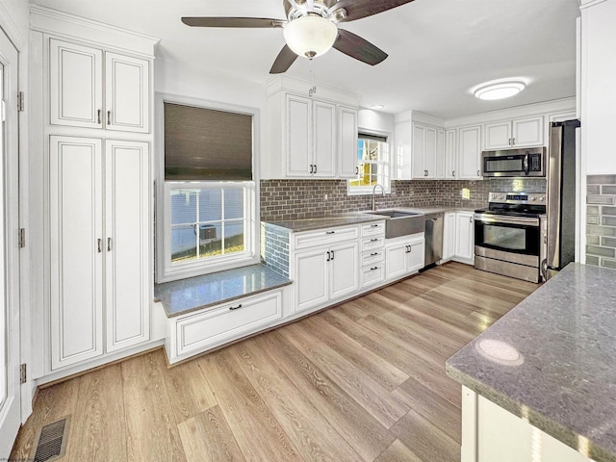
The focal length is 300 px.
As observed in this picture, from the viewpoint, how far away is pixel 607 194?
1515mm

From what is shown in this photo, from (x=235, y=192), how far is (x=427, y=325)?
7.73ft

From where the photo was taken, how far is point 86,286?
6.91 ft

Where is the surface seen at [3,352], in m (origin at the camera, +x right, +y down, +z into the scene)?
(-1.57, 0.63, 1.54)

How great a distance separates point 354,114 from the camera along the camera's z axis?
12.2ft

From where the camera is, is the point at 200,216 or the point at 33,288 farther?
the point at 200,216

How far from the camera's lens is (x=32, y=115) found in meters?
1.84

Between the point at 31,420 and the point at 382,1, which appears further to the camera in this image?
the point at 31,420

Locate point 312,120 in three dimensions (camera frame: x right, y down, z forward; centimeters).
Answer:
(5, -121, 327)

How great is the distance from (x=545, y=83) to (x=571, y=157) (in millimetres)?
2455

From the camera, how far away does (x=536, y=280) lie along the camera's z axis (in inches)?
158

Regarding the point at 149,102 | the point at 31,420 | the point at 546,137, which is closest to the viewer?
the point at 31,420

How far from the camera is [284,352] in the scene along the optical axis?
2441 mm

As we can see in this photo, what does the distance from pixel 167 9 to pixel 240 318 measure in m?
2.28

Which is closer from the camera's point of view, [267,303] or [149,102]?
[149,102]

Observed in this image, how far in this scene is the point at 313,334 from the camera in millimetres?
2740

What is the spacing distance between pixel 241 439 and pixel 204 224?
6.38 ft

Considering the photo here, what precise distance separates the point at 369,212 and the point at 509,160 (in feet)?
7.27

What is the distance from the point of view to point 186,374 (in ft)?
7.09

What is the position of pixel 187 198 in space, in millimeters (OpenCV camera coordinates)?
(-1157, -309, 2861)

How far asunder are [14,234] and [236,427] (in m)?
1.60

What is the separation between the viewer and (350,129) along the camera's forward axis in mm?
3695

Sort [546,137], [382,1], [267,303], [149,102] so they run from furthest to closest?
[546,137] > [267,303] > [149,102] > [382,1]
